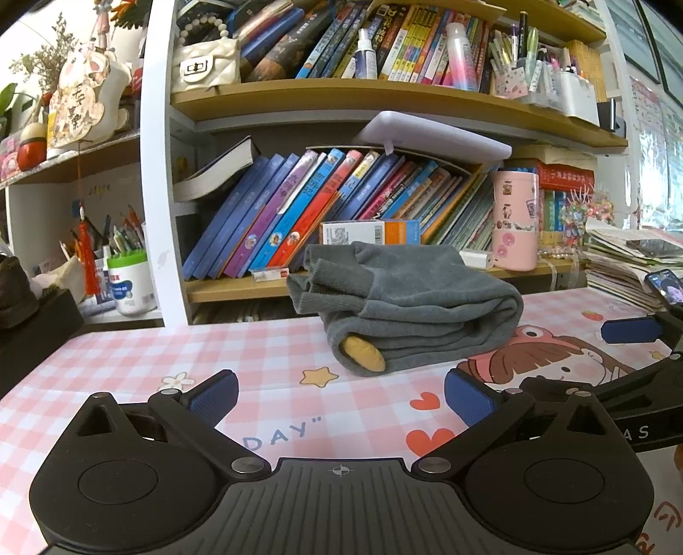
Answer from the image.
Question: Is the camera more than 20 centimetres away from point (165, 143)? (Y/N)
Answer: Y.

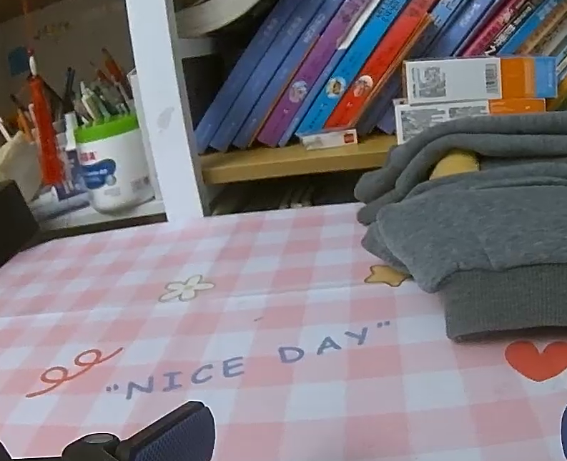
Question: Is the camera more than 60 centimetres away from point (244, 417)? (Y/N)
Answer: N.

